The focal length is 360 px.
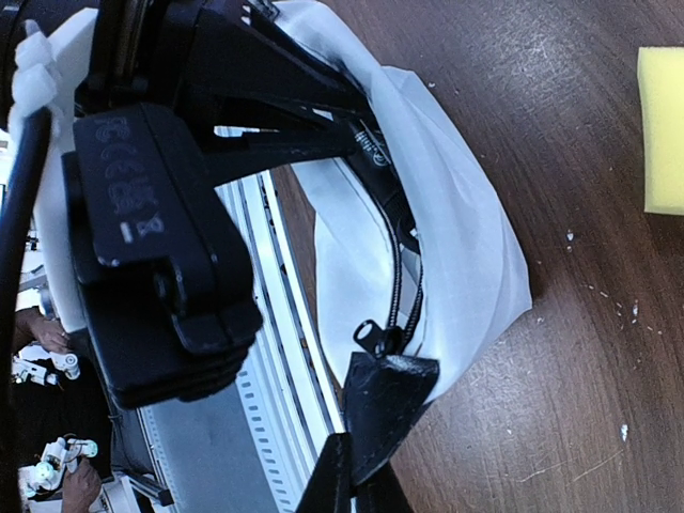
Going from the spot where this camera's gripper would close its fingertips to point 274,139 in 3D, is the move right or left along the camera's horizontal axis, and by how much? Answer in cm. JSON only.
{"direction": "left", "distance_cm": 2.8}

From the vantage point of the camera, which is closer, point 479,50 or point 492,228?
point 492,228

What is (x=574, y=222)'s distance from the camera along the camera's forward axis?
153mm

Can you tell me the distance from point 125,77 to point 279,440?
11.94 inches

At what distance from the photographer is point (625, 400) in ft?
0.430

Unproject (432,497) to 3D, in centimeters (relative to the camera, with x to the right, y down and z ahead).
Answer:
(5.6, 16.0, 19.8)

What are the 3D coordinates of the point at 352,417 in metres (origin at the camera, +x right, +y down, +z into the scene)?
(0.001, 0.041, 0.085)

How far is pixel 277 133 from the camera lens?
12.5 cm

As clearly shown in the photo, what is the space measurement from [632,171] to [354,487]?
174 millimetres

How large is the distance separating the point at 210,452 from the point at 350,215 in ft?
1.304

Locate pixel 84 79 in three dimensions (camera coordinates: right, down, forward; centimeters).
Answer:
(-7.6, -5.1, 7.8)

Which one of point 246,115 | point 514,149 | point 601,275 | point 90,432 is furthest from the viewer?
point 90,432

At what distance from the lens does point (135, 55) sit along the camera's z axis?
0.078 metres

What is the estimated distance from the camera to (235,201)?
1.111 ft

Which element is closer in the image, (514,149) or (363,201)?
(363,201)

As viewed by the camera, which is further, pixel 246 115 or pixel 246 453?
pixel 246 453

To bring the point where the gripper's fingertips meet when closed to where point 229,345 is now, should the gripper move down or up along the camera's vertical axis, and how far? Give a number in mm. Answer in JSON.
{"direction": "up", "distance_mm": 40}

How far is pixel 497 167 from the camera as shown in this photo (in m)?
0.179

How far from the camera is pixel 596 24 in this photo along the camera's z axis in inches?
5.32

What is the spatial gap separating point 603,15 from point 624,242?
0.404ft

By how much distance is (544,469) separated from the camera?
0.154m

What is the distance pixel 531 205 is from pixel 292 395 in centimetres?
23.1

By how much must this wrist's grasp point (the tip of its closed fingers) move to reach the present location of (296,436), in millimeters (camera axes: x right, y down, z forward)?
(-45, 100, 188)

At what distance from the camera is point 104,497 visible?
0.612 meters

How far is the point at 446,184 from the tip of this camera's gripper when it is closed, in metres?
0.079

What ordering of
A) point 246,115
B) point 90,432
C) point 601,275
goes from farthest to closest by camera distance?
point 90,432 > point 601,275 > point 246,115

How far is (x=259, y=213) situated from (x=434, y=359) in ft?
0.860
